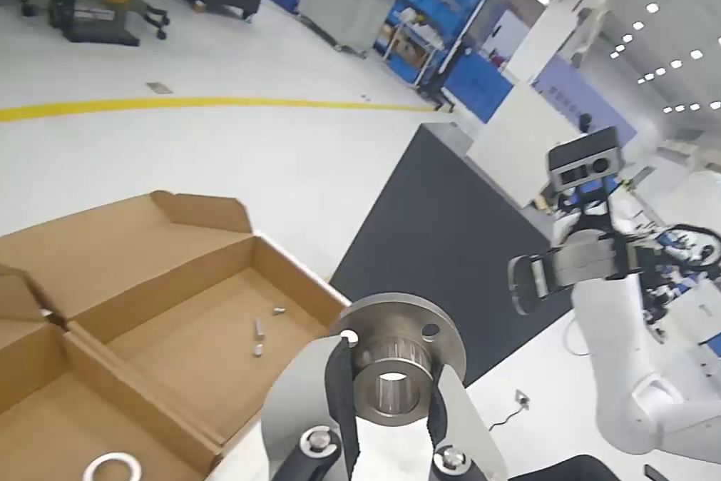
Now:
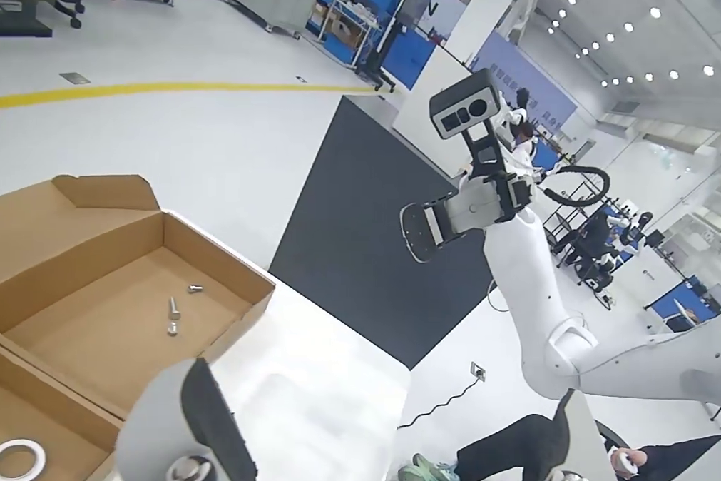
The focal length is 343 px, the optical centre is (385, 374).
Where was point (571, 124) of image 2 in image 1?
[630, 149]
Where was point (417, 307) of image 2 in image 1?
[472, 333]
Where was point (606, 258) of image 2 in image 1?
[662, 290]
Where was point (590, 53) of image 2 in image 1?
[654, 78]
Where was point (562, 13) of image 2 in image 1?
[627, 38]
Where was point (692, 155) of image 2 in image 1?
out of view
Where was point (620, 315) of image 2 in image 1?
[673, 350]
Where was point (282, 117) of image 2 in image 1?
[345, 134]
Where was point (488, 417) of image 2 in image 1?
[529, 448]
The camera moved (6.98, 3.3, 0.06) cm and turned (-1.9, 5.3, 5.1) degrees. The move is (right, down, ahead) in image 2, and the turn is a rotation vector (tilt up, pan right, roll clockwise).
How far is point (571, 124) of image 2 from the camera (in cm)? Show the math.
Same point in image 1: (630, 149)
Lens distortion: too large to triangulate
Estimated depth ≈ 624.6 cm
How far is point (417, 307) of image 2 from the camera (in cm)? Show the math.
Same point in image 1: (472, 333)
Lens distortion: small
With the camera's turn undone = (472, 333) rotated by (1.9, -5.3, -5.1) degrees = (435, 316)
Shift in x = 435 - 417 = 18 px
Pixels from centre = 435 - 385 = 50 px
Depth = (focal length * move right - pixels from centre * move ahead) / shift = (343 * 6.98 - 50 * 0.06) / 18 = (2394.14 - 3) / 18 = 2391.14 / 18 = 132.8 cm
